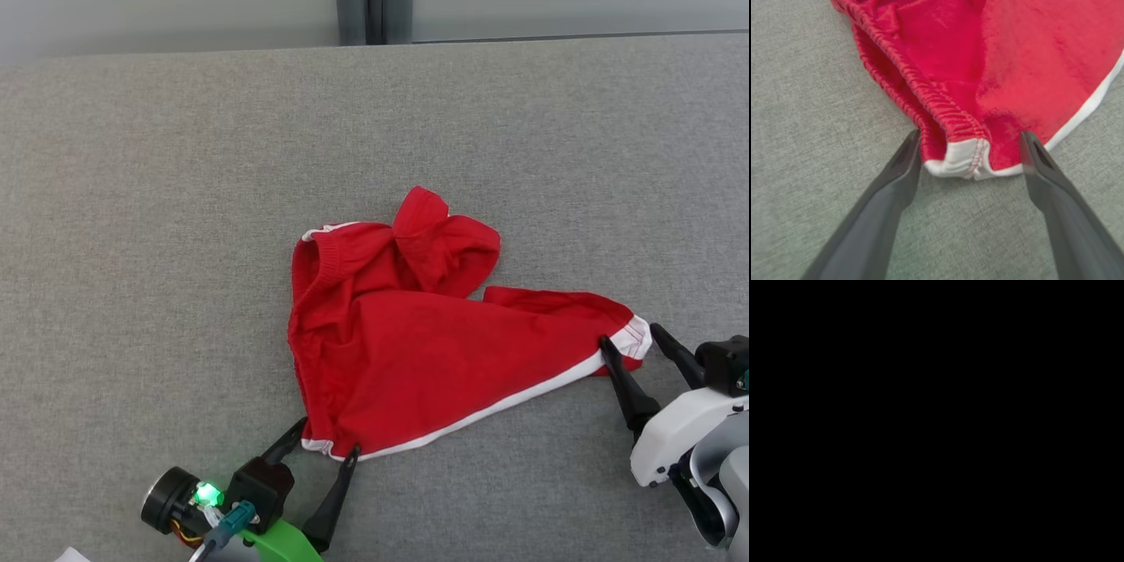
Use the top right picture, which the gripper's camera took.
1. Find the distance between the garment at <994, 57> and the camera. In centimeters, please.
10.3 cm
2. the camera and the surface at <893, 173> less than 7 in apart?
yes
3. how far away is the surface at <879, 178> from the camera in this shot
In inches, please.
3.2 in
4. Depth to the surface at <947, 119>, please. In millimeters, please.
88 mm
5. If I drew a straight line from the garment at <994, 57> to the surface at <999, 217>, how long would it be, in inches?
2.8 in
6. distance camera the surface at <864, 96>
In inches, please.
5.0 in
